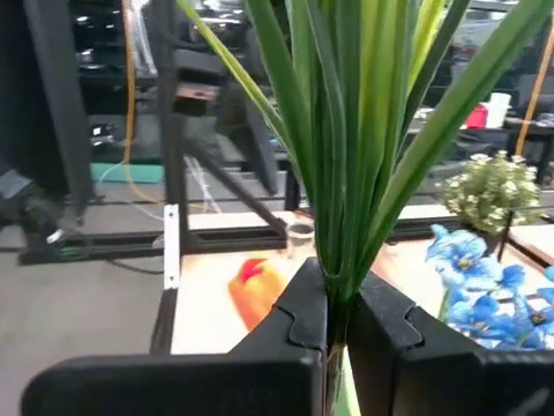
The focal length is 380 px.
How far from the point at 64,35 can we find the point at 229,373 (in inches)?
117.65

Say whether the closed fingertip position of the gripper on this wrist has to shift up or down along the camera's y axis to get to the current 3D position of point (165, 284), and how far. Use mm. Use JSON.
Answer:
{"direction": "down", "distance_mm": 112}

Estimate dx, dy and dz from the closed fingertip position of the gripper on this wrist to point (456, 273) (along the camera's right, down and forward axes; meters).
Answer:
(0.071, 0.014, 0.071)

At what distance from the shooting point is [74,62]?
2.603 metres

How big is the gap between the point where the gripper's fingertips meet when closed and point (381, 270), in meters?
0.637

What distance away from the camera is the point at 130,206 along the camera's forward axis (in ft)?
9.547

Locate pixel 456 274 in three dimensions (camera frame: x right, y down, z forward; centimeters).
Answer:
(8.9, 3.3, 17.8)

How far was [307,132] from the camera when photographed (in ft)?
0.277

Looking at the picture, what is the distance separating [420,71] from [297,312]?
2.32 inches

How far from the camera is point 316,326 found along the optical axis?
66 millimetres

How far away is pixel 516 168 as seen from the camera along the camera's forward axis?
2.178ft

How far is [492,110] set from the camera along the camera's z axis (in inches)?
93.78

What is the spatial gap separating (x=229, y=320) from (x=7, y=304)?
1.778m

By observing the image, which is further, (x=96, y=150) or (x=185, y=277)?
(x=96, y=150)

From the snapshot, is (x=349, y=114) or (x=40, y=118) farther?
(x=40, y=118)

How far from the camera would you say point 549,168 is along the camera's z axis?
2.897m

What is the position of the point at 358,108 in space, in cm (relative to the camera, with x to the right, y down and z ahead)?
(1.7, -2.1, 7.8)

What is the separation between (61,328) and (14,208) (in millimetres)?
1304

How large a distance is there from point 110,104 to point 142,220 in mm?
1272

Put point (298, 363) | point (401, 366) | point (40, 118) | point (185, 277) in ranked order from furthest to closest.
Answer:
1. point (40, 118)
2. point (185, 277)
3. point (401, 366)
4. point (298, 363)

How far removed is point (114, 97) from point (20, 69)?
0.976 metres

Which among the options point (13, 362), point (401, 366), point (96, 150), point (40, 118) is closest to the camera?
point (401, 366)

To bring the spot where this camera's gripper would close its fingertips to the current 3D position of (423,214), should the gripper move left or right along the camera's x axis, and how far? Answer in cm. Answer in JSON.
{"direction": "right", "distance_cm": 35.1}

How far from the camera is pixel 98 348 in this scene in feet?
5.238

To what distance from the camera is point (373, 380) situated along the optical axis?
70 mm

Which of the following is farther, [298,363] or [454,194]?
[454,194]

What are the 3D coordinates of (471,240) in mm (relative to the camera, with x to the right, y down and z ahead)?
(103, 17, 191)
